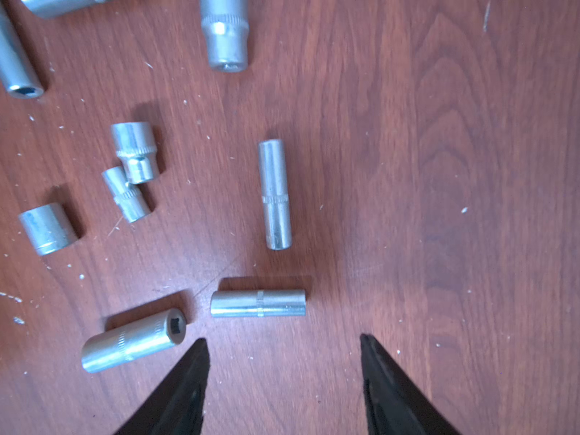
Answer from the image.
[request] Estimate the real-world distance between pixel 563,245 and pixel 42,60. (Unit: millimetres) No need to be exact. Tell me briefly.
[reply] Looks like 251 millimetres.
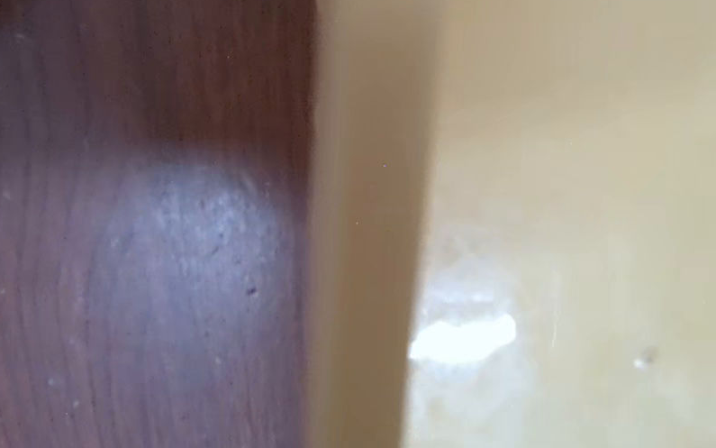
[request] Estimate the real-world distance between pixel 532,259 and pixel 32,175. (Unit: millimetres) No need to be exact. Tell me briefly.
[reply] Looks like 103 millimetres.
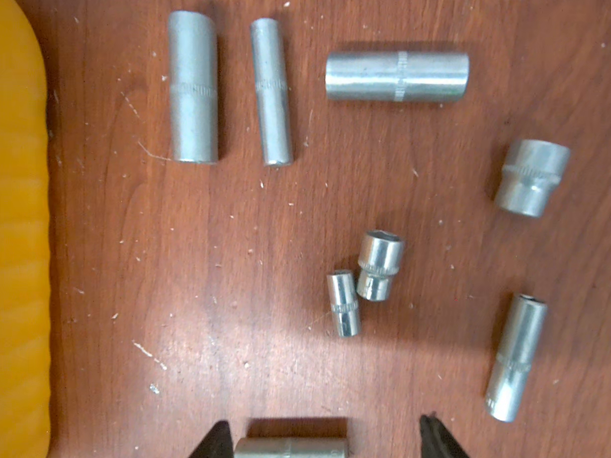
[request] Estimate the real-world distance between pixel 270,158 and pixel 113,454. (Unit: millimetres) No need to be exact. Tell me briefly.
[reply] Looks like 153 millimetres.
